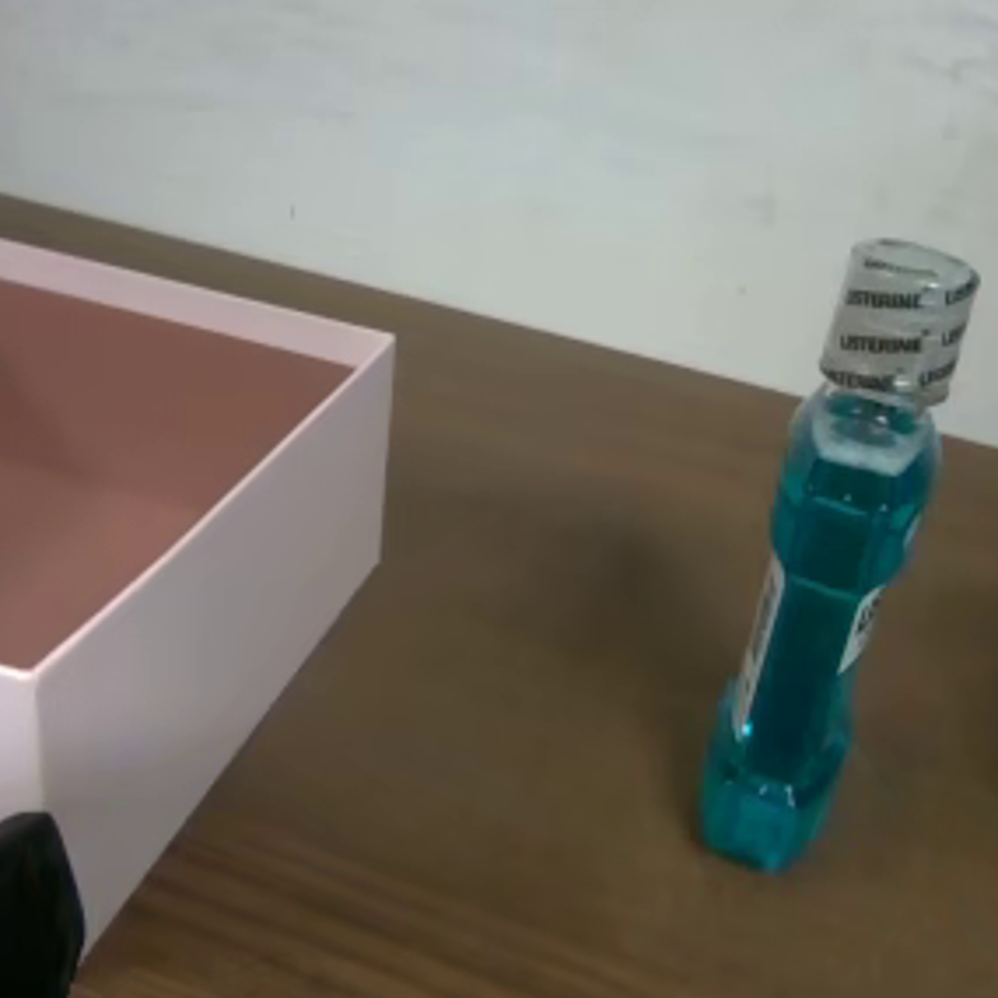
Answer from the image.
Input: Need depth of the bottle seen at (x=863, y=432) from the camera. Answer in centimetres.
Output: 27.1cm or so.
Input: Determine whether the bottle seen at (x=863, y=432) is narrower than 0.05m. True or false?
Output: True
